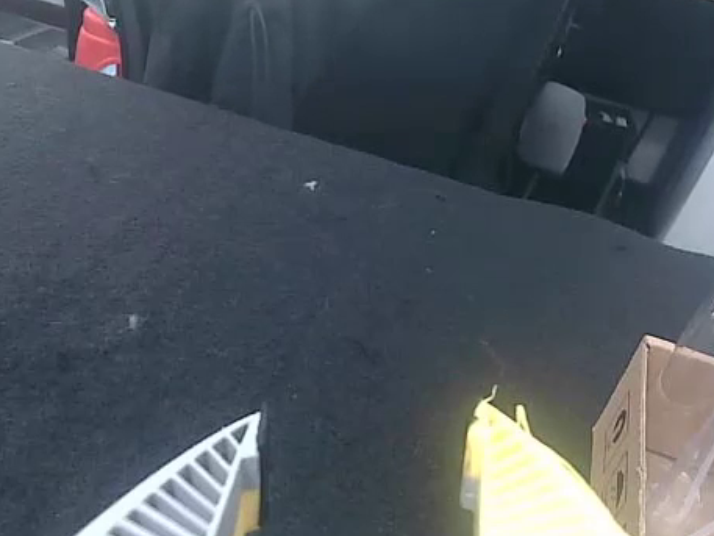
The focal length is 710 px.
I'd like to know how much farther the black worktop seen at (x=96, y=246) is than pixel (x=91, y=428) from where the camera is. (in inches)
3.5
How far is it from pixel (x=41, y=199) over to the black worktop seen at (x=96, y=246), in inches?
2.0
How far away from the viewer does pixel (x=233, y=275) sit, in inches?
13.8
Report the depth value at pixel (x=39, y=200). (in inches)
14.7
